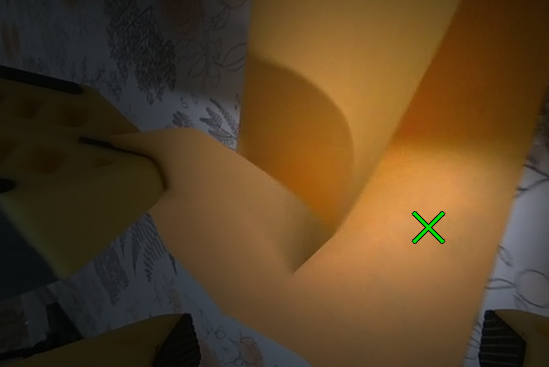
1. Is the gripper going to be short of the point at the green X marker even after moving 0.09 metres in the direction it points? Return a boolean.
False
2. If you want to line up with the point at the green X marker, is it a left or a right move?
right
